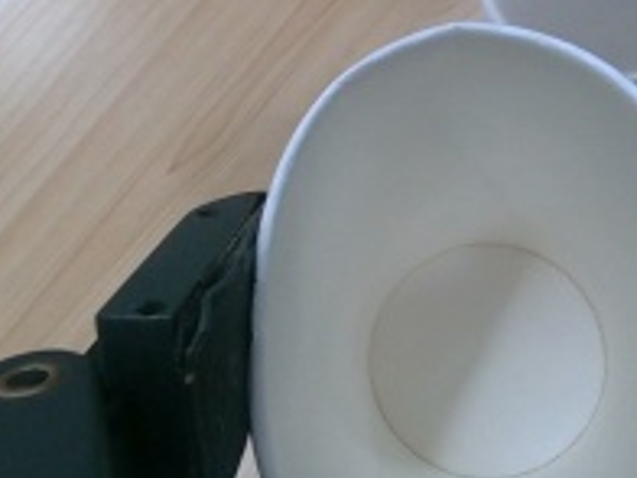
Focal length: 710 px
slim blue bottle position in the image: not in the image
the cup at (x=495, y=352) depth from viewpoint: 0.12 metres
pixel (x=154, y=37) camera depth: 0.35 metres
